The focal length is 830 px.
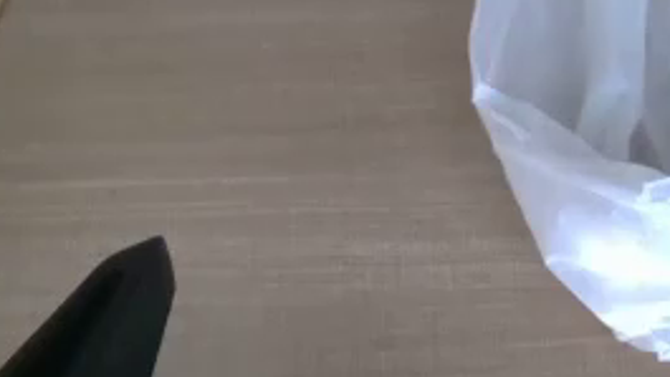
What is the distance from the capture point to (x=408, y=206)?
0.41 meters

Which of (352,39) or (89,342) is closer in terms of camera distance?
(89,342)

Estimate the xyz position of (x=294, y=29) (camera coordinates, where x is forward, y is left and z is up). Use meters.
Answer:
(0.497, 0.023, 0.089)

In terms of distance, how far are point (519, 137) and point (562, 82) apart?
7.2 cm

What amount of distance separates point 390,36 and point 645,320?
235mm

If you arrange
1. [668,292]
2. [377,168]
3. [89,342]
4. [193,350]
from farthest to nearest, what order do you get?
1. [377,168]
2. [193,350]
3. [668,292]
4. [89,342]

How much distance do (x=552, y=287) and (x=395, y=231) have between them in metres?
0.08

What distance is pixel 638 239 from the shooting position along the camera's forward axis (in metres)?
0.31

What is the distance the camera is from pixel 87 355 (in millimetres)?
98

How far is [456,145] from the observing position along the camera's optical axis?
43.2 centimetres

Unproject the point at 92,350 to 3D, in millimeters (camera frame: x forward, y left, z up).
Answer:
(100, 29, -19)

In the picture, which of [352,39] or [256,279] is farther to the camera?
[352,39]

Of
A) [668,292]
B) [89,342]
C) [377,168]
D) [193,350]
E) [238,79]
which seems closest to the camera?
[89,342]

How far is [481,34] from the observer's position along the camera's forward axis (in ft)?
1.36

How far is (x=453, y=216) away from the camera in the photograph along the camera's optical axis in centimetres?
40.2

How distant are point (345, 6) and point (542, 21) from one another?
12.2 centimetres

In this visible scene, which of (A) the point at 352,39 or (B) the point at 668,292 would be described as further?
(A) the point at 352,39

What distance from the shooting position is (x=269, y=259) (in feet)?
1.29

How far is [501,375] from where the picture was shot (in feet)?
1.13

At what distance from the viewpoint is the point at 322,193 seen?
0.42 m

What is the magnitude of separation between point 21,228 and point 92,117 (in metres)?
0.07

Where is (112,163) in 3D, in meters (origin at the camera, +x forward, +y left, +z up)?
(0.440, 0.112, 0.011)

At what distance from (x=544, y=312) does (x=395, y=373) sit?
7.3 centimetres
